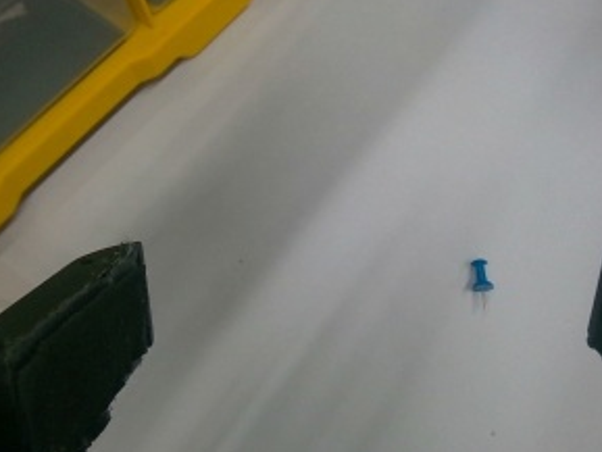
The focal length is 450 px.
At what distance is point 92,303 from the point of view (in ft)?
0.23

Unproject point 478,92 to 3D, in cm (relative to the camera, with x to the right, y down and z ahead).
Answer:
(9.5, -7.1, 23.7)

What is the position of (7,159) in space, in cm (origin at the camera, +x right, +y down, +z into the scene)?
(-12.7, -2.9, 20.4)

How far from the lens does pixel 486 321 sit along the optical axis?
0.627 ft

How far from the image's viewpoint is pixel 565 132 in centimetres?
22.5

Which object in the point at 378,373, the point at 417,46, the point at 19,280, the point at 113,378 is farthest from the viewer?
the point at 417,46

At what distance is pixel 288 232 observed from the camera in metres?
0.21

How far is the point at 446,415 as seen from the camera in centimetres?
17.9

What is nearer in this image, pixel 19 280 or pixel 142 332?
pixel 142 332

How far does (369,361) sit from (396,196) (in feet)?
0.26

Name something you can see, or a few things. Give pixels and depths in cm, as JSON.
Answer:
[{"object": "pushpin", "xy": [482, 278], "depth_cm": 19.4}]

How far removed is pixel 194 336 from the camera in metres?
0.20

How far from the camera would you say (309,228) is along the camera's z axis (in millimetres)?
212

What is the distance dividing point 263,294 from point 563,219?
14.5 cm

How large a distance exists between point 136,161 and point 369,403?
158mm

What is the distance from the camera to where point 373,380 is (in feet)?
0.61

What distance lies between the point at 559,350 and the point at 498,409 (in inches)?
1.46

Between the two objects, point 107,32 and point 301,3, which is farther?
point 301,3
